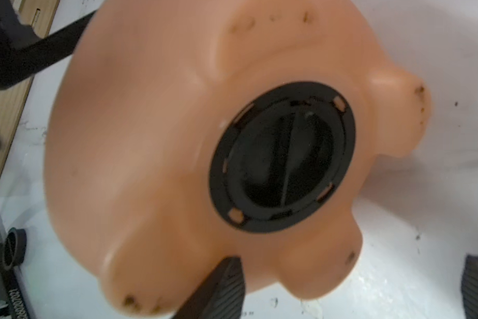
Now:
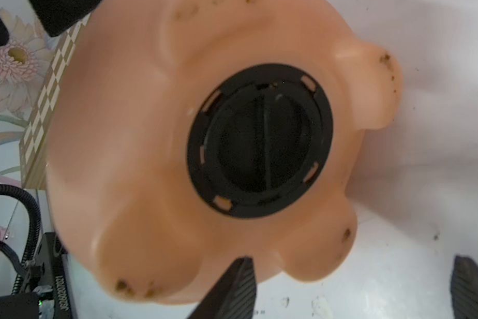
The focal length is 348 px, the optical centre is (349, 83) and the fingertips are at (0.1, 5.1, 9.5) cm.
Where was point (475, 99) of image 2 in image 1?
[450, 110]
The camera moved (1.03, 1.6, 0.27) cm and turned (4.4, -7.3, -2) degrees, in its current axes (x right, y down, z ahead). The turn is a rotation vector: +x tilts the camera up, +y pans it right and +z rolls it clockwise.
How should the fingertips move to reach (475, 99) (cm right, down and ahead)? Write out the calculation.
Same point in image 1: (450, 110)
Lens distortion: small
Corrected for the turn = (450, 110) rotated by (-4.4, 7.3, 2) degrees = (500, 144)
Disparity in y = 144 - 99 = 45 px
Pixels from centre = 144 - 83 = 61 px
Depth = (focal length · move down - pixels from centre · move ahead) / disparity = (348 · 1.6 - 61 · 0.27) / 45 = (556.8 - 16.47) / 45 = 540.33 / 45 = 12.0 cm
Right of the camera = (x - centre x) · depth / focal length = (475 - 349) · 12.0 / 348 = 4.3 cm
Down from the camera = (y - centre y) · depth / focal length = (99 - 83) · 12.0 / 348 = 0.6 cm
Offset = (right, down, depth) - fingertips = (4.3, 0.6, 12.0) - (0.1, 5.1, 9.5) = (4.2, -4.5, 2.5) cm
Between the fingers? no
